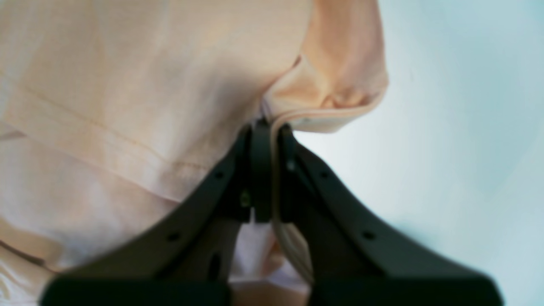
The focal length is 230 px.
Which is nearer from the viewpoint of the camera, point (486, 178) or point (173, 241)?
point (173, 241)

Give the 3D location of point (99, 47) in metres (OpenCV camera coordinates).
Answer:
(-0.104, -0.063, 0.138)

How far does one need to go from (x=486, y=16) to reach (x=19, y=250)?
0.359m

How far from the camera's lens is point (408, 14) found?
149mm

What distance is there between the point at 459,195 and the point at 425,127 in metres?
0.059

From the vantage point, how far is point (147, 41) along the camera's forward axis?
0.448 feet

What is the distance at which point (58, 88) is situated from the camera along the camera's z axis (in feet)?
0.450

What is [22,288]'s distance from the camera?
0.159 metres

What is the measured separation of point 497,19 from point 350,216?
0.636 ft

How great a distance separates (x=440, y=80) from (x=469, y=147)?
0.054 m

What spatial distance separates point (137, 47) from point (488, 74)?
23.2 centimetres

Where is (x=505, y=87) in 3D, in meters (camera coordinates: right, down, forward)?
(0.165, -0.047, 0.162)

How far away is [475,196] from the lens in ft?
0.562

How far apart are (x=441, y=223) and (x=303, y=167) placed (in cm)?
14.8

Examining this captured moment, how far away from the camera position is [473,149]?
16.6cm

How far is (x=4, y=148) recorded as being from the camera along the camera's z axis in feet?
0.469

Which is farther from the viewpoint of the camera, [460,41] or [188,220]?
[460,41]

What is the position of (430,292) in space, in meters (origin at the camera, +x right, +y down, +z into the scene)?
(0.025, 0.022, 0.037)

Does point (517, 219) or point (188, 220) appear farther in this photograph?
point (517, 219)

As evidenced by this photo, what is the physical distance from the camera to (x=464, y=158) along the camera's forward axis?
16.6 centimetres

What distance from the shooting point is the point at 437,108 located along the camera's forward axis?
0.524 ft
